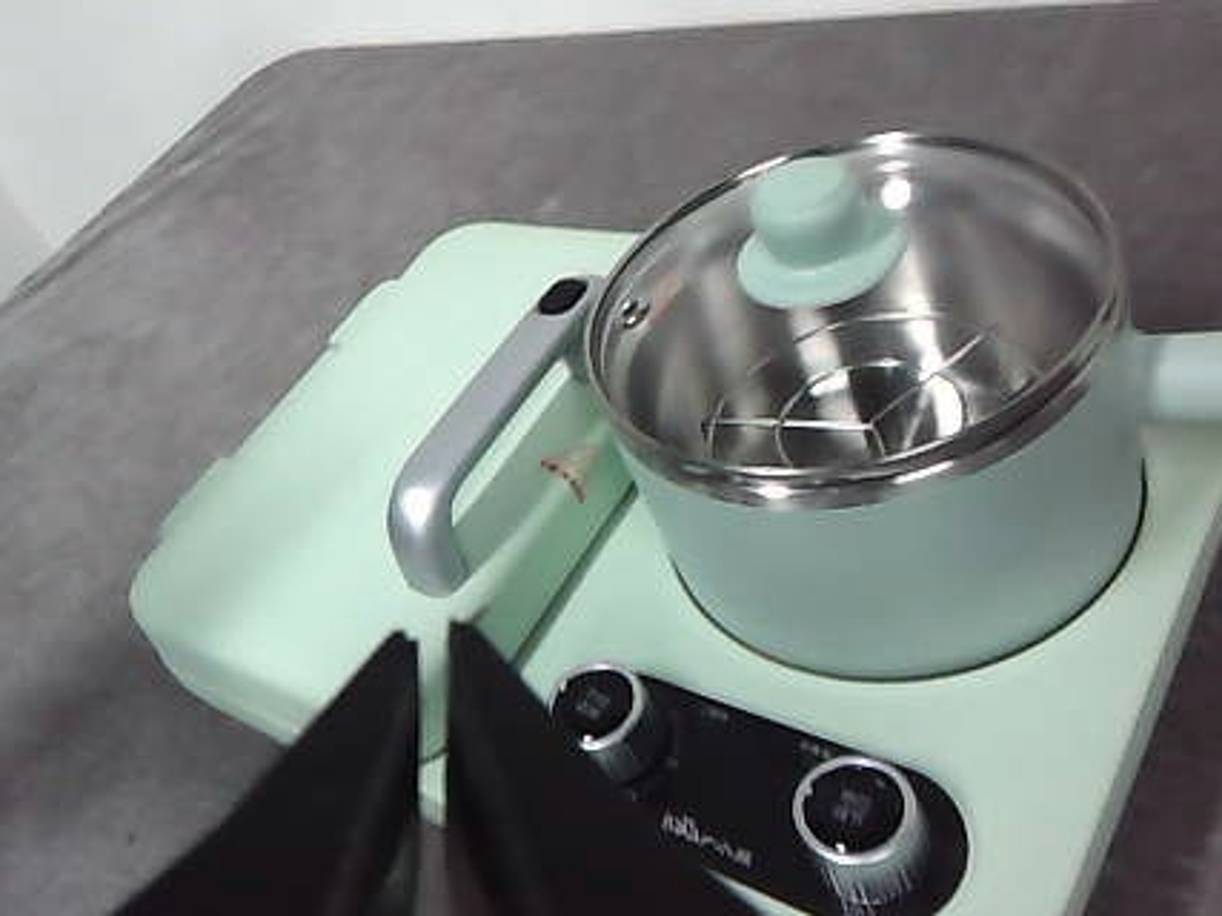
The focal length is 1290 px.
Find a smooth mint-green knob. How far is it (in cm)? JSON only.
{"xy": [819, 244], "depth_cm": 37.7}
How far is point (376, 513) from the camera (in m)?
0.497
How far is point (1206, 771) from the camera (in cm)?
39.4
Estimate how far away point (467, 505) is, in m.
0.456
